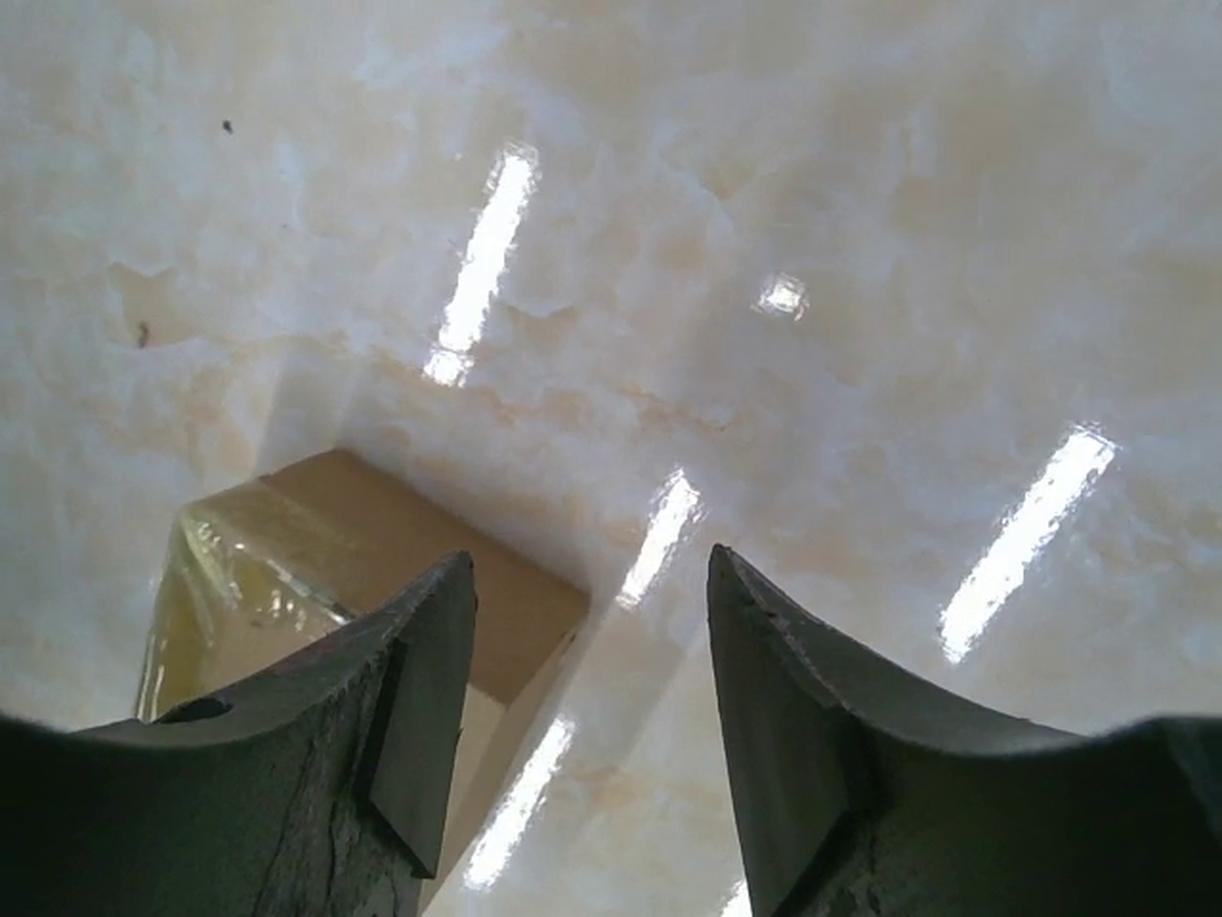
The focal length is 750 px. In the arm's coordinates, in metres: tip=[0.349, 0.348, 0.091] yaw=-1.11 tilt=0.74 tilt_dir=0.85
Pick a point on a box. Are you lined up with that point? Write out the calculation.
Box: at (294, 553)
Spot straight below the gripper: (676, 490)
Error right in the picture: about -0.090 m
Error up in the picture: about -0.013 m
Picture right, in the arm's axes = (cos(yaw), sin(yaw)) = (cos(-1.11), sin(-1.11)) = (0.445, -0.896)
Picture up, in the arm's axes = (-sin(yaw), cos(yaw)) = (0.896, 0.445)
Move = error right * picture right + error up * picture up = -0.090 * (0.445, -0.896) + (-0.013) * (0.896, 0.445) = (-0.052, 0.075) m
Goal = tip + move = (0.349, 0.348) + (-0.052, 0.075) = (0.297, 0.423) m
Distance to move = sqrt((-0.052)^2 + 0.075^2) = 0.091 m
Lined up (within 0.02 m)? 0.091 >= 0.02, so no
